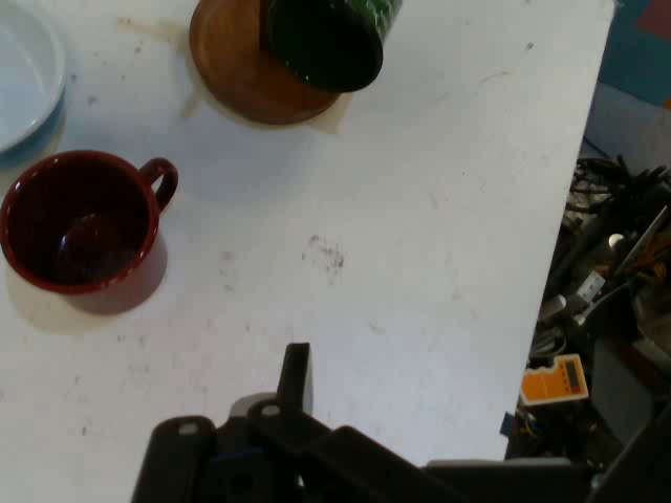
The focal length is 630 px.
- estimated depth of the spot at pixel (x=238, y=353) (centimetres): 48.8
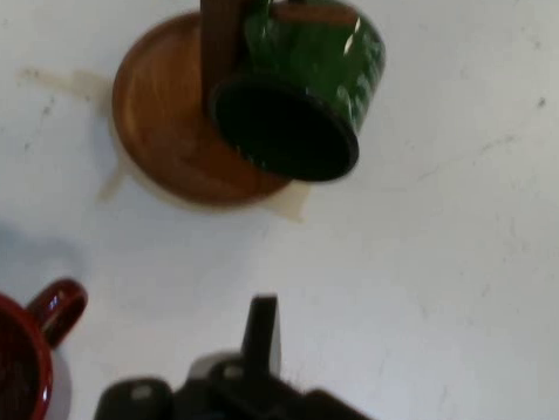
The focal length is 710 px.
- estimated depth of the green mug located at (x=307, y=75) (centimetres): 37.3
